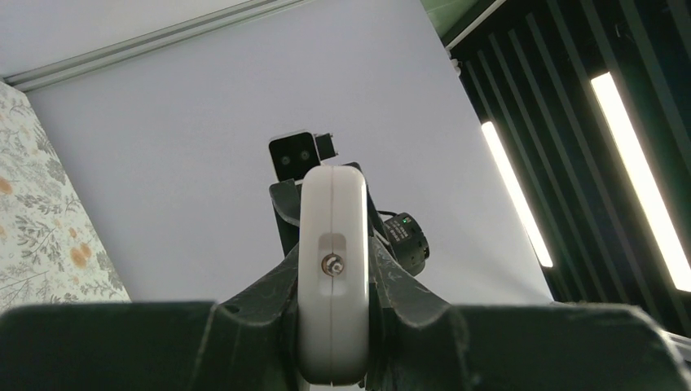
**Determine whether point x=662, y=225 or point x=472, y=194 is closer to the camera.**
point x=472, y=194

**Depth order question: does point x=657, y=205 come after point x=530, y=182 going away from the camera?**
no

**How far is point x=80, y=265 from where the picture was taken? (Unit: feet) Digits only.**
2.0

